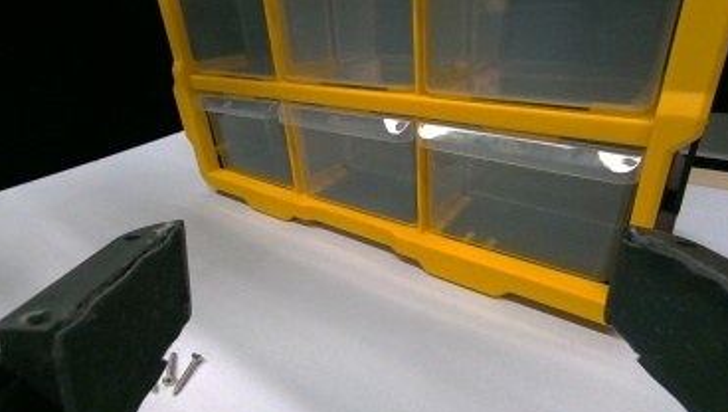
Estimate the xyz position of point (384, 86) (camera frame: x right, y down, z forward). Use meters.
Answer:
(0.013, -0.075, 0.269)

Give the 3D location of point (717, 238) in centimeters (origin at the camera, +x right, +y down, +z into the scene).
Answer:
(24.2, 2.2, 29.9)

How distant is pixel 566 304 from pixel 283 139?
0.775 ft

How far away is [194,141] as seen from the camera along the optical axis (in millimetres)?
421

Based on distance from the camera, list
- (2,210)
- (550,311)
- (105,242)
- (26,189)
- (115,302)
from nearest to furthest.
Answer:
1. (115,302)
2. (550,311)
3. (105,242)
4. (2,210)
5. (26,189)

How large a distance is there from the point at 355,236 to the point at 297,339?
111 millimetres

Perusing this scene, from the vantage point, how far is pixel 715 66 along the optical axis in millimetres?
168

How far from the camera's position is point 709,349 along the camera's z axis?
0.071 meters

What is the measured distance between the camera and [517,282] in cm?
25.5

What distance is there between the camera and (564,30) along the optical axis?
196 millimetres

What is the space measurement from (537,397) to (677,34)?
0.549 ft

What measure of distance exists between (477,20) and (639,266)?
6.81 inches

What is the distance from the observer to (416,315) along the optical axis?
0.263 metres

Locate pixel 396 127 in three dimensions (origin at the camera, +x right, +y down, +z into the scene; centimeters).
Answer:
(2.0, -4.8, 26.3)

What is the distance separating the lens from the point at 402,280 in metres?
0.292

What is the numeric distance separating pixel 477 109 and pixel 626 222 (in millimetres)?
93

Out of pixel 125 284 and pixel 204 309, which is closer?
pixel 125 284

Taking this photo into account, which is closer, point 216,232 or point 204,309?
point 204,309

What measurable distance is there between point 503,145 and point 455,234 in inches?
3.10

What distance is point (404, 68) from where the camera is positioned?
0.841 ft

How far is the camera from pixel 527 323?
247 millimetres

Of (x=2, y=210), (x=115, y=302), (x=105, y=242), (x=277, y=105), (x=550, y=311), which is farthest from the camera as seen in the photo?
(x=2, y=210)

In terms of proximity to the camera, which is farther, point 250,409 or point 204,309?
point 204,309
